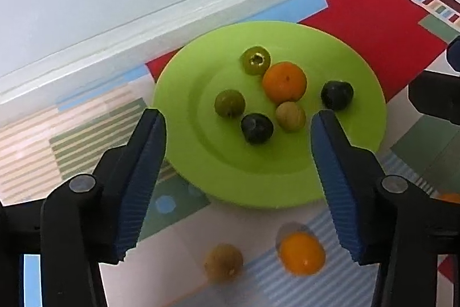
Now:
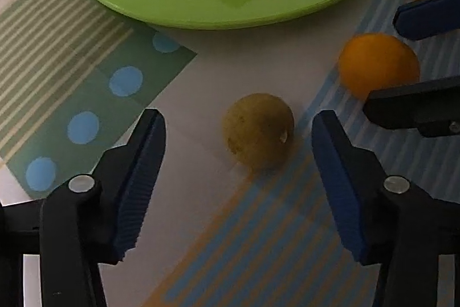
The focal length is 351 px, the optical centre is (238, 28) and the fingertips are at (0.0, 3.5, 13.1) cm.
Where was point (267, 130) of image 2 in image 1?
[222, 266]
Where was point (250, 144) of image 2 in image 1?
[212, 268]
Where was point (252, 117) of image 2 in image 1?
[218, 258]
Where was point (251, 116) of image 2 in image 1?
[218, 257]
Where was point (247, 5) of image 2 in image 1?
[251, 188]
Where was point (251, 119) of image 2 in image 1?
[217, 259]
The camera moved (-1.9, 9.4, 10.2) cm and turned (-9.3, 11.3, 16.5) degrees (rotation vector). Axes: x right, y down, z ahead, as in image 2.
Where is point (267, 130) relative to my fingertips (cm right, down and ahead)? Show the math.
Same point in image 1: (222, 266)
Lens distortion: too large to triangulate
Depth: about 11.9 cm
Right of the camera = (x - centre x) * depth / focal length = (267 - 238) * 11.9 / 351 = 1.0 cm
Down from the camera = (y - centre y) * depth / focal length = (130 - 28) * 11.9 / 351 = 3.5 cm
From the fingertips = (right, down, depth) - fingertips = (1.0, 3.5, 11.9) - (0.0, 3.5, 13.1) = (1.0, 0.0, -1.2) cm
Would closing now pinch that exact spot? yes
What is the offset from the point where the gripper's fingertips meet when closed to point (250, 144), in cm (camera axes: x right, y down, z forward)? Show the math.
Same point in image 1: (212, 268)
Lens distortion: too large to triangulate
Depth: about 11.8 cm
Right of the camera: about 0.4 cm
Down from the camera: about 4.1 cm
From the fingertips = (right, down, depth) - fingertips = (0.4, 4.1, 11.8) - (0.0, 3.5, 13.1) = (0.4, 0.6, -1.3) cm
Would closing now pinch that exact spot? yes
